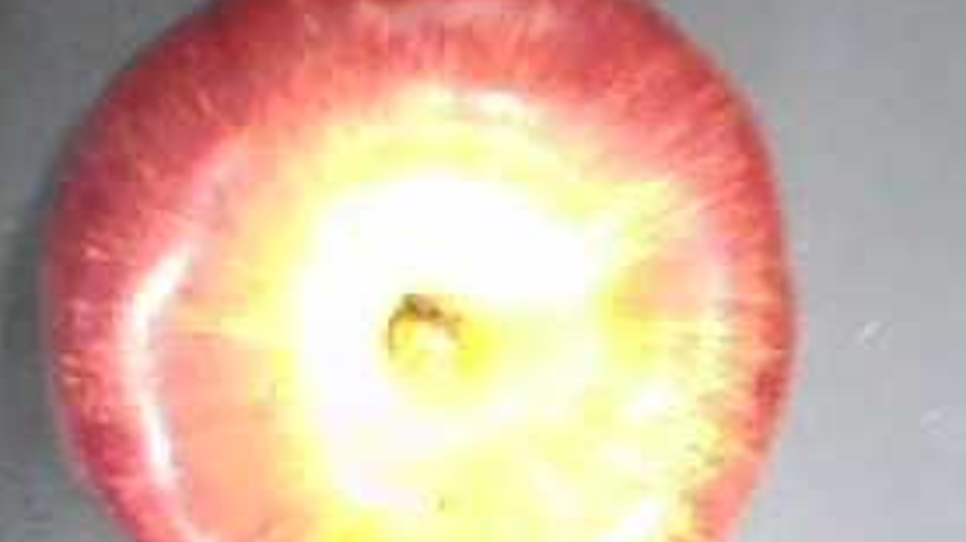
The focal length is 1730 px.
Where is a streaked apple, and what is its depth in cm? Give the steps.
Position in the image: (418, 312)
Edge pixels: (43, 309), (789, 309)
Apparent span = 789 - 43 = 746 px
Actual span: about 7.1 cm
Distance = focal length * actual span / apparent span = 1730 * 7.1 / 746 = 16.5 cm
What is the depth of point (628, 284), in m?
0.16
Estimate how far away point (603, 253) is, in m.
0.16
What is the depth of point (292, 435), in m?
0.16
